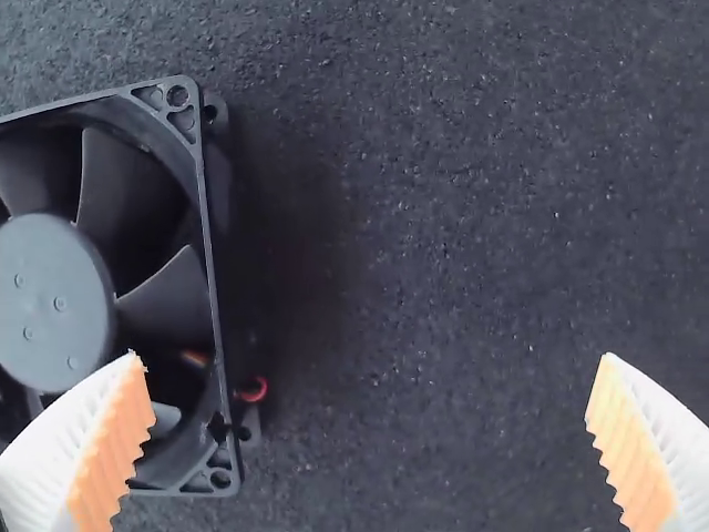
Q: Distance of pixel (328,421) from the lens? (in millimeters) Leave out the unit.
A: 160
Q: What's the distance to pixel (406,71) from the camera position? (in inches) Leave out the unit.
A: 5.8
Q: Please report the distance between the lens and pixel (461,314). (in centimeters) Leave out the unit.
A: 15.6
